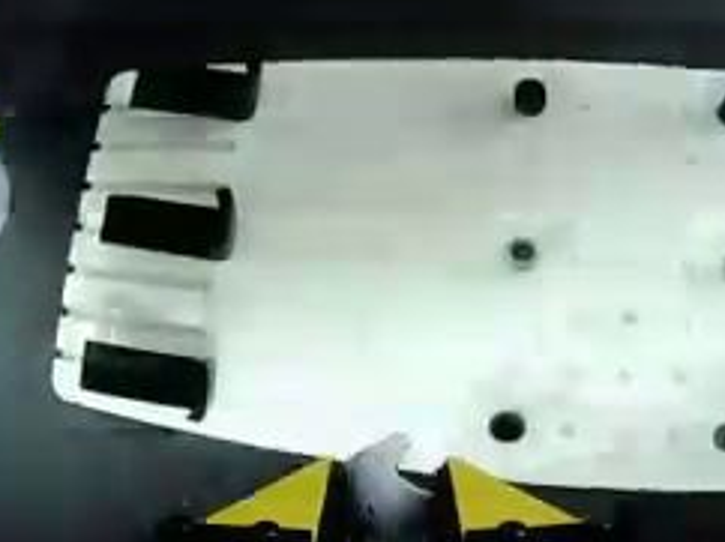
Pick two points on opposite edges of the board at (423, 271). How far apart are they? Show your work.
Physical size ≈ 14.7 cm
Edge pixels: (415, 444), (434, 61)
Size in pixels = √((434 − 415)² + (444 − 61)²) = 383 px
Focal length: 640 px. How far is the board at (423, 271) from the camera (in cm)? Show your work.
Depth = focal length × physical size / size in pixels = 640 × 14.7 / 383 = 24.6 cm
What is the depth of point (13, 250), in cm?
28.1
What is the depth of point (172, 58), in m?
0.285
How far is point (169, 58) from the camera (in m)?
0.286
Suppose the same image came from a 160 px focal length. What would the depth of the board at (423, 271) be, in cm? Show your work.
Depth = focal length × physical size / size in pixels = 160 × 14.7 / 383 = 6.1 cm
